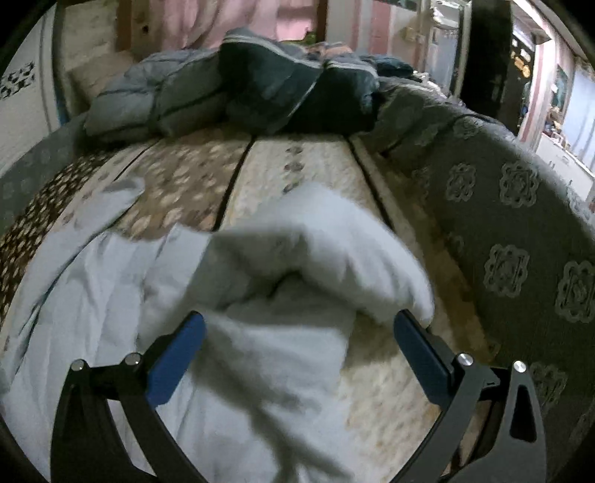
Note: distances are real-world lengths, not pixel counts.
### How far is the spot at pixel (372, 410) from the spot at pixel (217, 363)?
0.172 m

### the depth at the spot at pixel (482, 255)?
0.260 m

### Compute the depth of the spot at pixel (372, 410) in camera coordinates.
0.192 m

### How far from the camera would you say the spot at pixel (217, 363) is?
0.191 m

